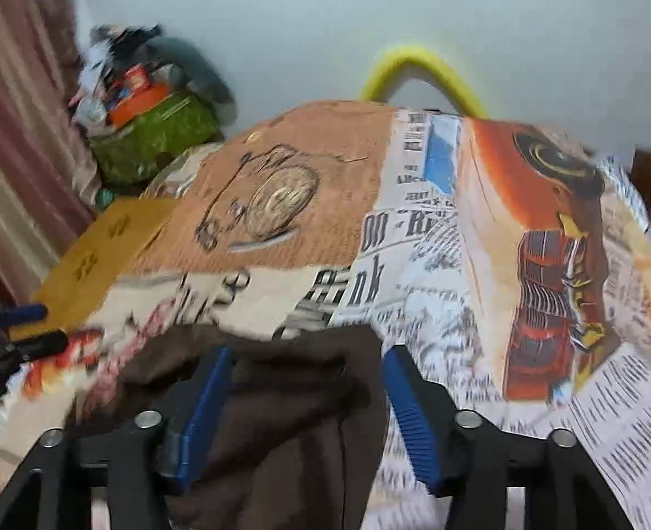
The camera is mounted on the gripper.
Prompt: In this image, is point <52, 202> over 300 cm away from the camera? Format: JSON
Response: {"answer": false}

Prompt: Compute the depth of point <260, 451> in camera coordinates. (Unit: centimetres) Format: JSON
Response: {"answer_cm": 19.7}

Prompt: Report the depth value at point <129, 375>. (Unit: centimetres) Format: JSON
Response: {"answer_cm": 26.6}

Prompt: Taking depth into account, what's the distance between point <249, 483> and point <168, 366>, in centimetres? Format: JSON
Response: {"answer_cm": 13.2}

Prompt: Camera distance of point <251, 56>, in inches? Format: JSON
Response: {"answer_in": 50.3}

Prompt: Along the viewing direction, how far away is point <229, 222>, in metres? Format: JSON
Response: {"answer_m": 0.547}

